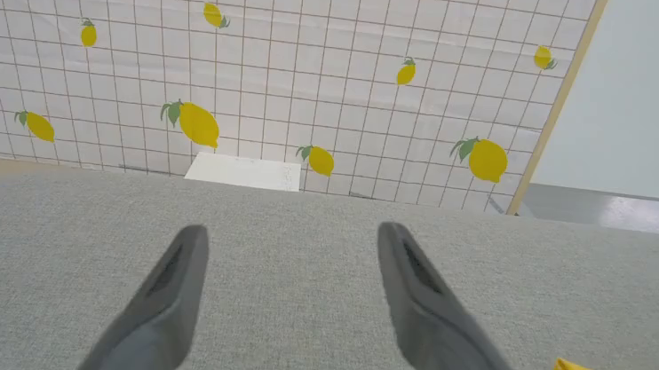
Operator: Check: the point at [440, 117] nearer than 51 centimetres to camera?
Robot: nope
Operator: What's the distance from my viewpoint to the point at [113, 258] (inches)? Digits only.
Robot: 11.0
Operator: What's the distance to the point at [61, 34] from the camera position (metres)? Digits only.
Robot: 0.765
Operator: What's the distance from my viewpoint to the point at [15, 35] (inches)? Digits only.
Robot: 29.9
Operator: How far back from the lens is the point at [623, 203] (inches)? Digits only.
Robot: 46.1
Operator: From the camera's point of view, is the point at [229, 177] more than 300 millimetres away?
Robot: yep
